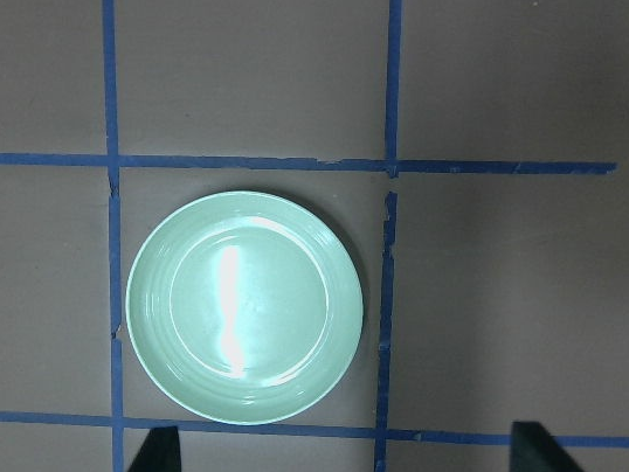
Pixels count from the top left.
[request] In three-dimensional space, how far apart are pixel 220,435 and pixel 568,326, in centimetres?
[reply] 32.7
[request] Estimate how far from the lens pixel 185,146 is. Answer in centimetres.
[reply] 46.8
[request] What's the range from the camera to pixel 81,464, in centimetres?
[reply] 50.5
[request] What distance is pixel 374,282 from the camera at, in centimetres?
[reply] 47.7
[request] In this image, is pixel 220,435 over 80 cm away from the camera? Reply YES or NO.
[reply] NO
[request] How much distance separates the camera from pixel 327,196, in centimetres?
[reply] 47.0
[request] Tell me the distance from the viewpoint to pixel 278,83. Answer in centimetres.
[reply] 46.0
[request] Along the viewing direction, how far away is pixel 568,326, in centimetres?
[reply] 47.6
